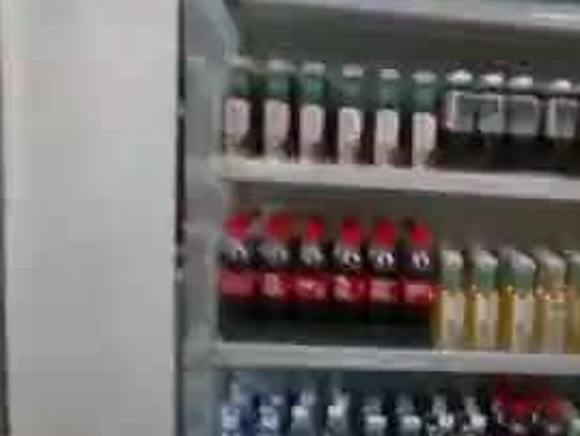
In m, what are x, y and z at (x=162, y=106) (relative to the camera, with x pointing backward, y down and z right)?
(-2.040, -0.287, -0.319)

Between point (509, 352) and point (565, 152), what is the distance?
1.437 ft

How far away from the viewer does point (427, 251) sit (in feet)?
4.737

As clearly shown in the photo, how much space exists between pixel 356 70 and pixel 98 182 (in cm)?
89.7

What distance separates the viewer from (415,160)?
56.64 inches

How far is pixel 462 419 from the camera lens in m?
1.443

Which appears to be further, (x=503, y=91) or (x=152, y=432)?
(x=152, y=432)

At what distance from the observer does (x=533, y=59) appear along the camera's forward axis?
1.635 m

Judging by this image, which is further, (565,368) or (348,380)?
(348,380)

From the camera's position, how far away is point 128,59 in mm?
2052

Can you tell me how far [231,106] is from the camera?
146.9 centimetres

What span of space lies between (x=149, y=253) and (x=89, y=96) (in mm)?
438

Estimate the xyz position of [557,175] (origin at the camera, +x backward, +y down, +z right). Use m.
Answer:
(-1.438, -0.093, 0.560)

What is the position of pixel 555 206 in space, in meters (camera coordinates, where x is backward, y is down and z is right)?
(-1.695, -0.035, 0.656)

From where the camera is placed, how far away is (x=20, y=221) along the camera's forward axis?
2109 millimetres

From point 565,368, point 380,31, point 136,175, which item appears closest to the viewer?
point 565,368

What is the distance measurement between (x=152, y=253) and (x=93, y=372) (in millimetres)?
372

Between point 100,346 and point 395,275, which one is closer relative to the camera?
point 395,275

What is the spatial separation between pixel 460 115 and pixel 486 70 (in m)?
0.291

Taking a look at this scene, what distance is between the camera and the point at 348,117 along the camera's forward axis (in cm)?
144.3

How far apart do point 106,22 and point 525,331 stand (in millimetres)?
1359

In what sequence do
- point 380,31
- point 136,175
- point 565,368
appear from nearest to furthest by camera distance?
point 565,368
point 380,31
point 136,175

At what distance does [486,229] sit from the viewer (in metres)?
1.705
